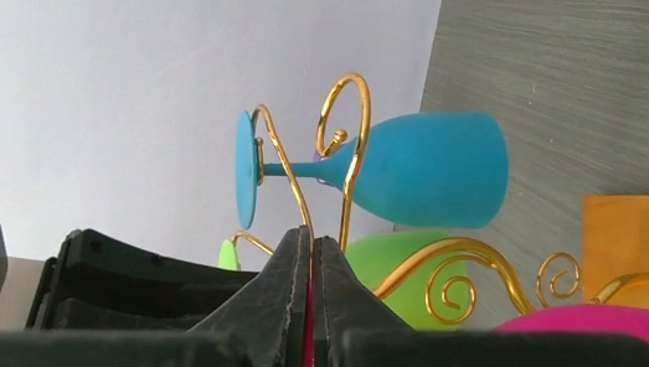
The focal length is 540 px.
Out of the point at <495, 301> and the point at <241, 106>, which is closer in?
Going with the point at <495, 301>.
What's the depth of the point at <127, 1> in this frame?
I'd estimate 72.9cm.
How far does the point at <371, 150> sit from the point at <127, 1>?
They're about 54.0cm apart.
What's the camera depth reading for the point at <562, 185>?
54.8cm.
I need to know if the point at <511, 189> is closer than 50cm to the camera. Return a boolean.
False
